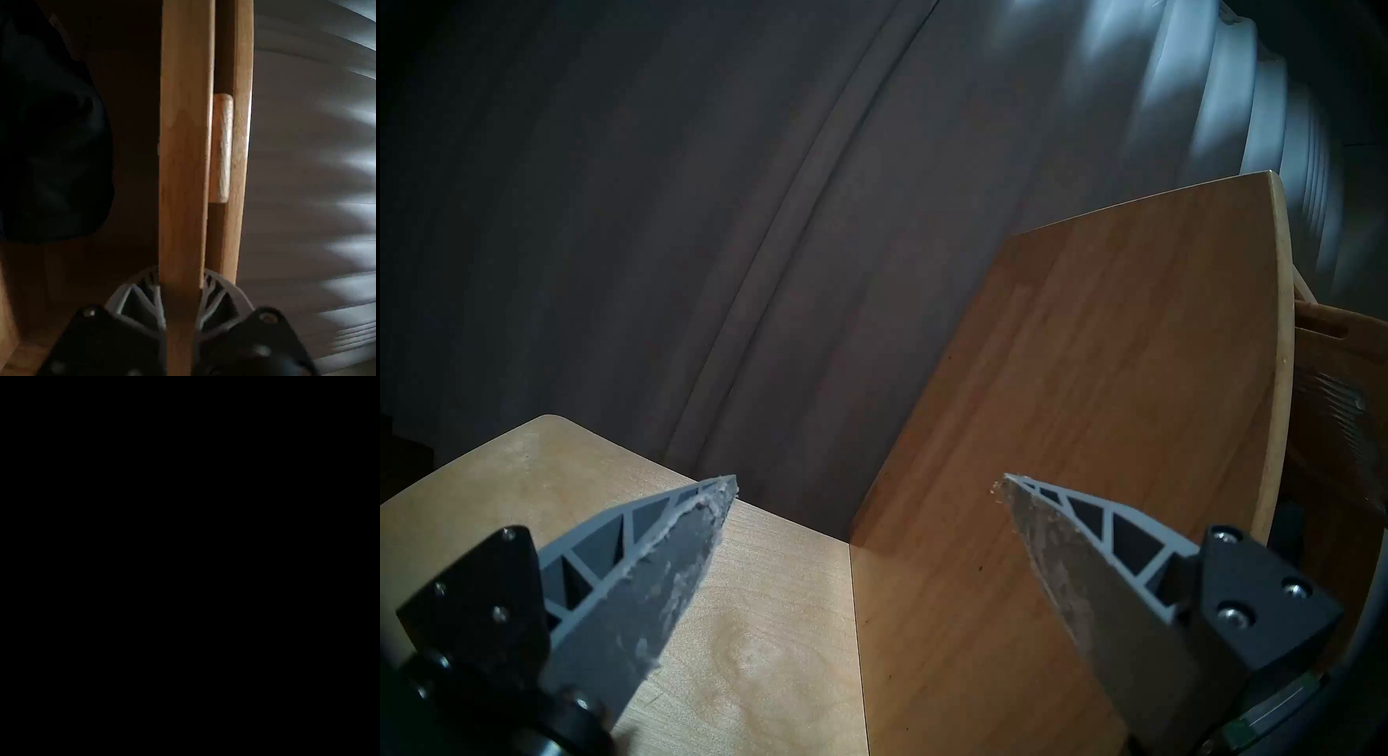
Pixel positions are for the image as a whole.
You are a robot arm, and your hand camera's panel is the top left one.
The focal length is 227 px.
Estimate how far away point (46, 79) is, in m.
0.130
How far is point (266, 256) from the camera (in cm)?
112.1
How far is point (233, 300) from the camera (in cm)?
8.6
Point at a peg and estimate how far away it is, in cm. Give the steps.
Location: (221, 147)
Opposite edges: (218, 203), (223, 93)
Span in pixels = sqrt((223 - 218)**2 + (203 - 93)**2) = 110 px
Physical span ~ 6.0 cm
Depth = focal length * physical span / span in pixels = 227 * 6.0 / 110 = 12.4 cm
